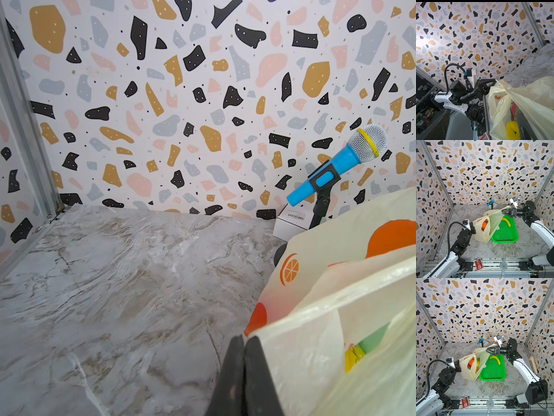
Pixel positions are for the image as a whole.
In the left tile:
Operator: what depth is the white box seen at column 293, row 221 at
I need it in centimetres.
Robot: 52.4 cm.
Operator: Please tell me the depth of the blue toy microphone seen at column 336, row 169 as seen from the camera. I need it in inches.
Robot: 14.0 in.
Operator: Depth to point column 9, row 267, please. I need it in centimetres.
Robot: 47.7 cm.
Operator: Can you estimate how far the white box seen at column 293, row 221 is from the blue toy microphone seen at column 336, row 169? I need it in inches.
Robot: 7.5 in.
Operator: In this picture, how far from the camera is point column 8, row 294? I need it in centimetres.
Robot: 41.1 cm.
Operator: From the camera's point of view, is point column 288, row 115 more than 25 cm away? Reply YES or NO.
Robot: YES.
